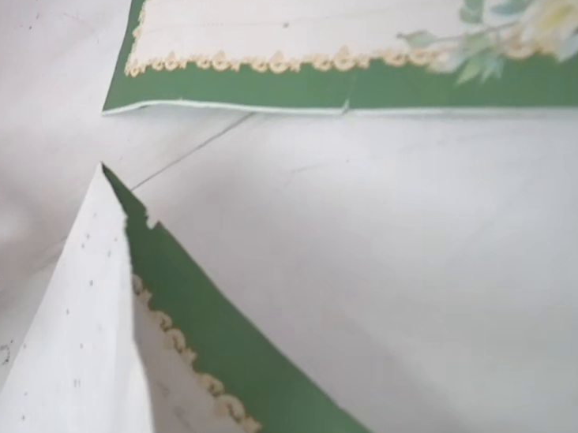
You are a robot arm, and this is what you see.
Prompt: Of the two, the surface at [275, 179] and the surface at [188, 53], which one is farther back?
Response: The surface at [188, 53] is the more distant one.

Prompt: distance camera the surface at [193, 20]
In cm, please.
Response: The depth is 16 centimetres.

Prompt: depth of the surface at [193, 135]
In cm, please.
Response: I'd say 15 centimetres.

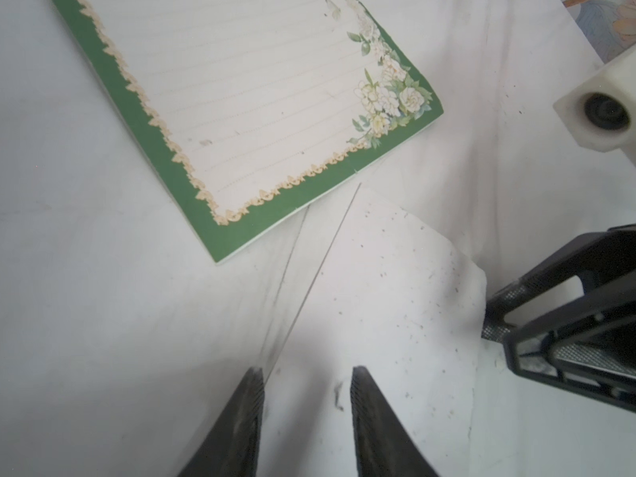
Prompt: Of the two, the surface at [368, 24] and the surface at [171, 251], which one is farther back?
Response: The surface at [368, 24] is the more distant one.

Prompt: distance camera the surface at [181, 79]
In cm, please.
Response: The depth is 11 centimetres.

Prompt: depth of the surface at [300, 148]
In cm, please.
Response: I'd say 13 centimetres.

